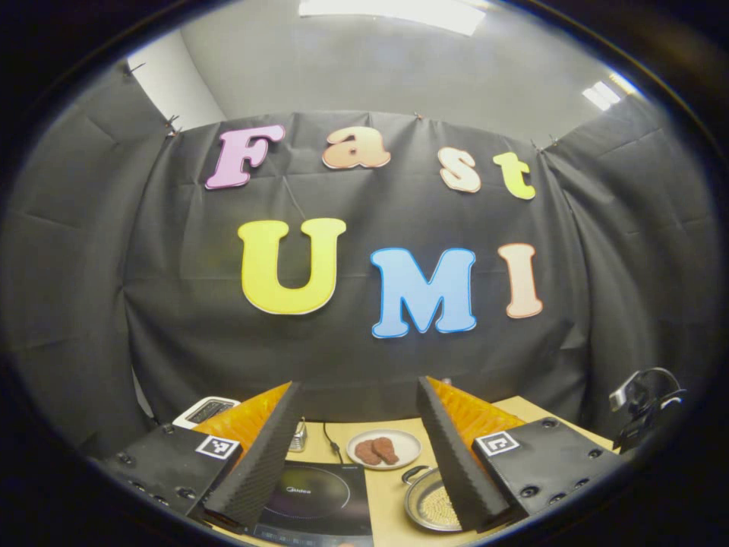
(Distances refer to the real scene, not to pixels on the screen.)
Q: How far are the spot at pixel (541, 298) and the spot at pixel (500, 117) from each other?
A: Somewhere around 205.8 cm.
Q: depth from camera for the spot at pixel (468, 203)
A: 81.2 cm.
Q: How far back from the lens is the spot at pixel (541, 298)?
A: It's roughly 74.8 cm from the lens.
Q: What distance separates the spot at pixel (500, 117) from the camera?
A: It's 155.6 cm away.
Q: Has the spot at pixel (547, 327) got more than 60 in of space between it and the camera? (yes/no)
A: no
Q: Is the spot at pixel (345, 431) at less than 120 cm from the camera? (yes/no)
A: yes
